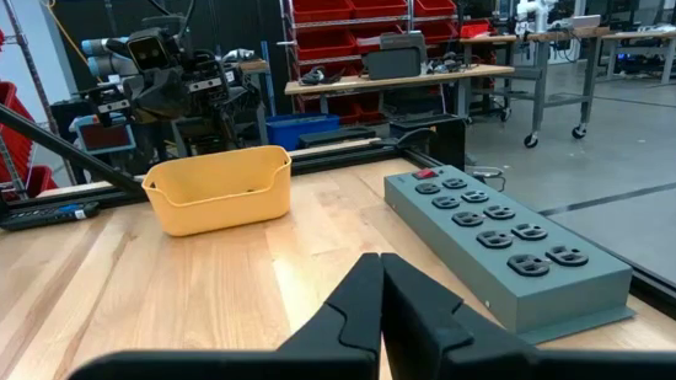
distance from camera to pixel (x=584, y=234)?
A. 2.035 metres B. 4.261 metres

A

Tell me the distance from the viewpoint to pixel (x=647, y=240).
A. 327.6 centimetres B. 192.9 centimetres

B

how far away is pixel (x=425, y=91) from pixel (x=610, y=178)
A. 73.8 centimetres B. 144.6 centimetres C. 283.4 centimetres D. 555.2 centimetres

B

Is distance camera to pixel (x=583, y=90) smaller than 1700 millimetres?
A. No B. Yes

A

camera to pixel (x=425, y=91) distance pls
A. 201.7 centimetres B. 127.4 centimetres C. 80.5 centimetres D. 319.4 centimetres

D

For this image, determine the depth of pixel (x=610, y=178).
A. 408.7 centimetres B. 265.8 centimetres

B

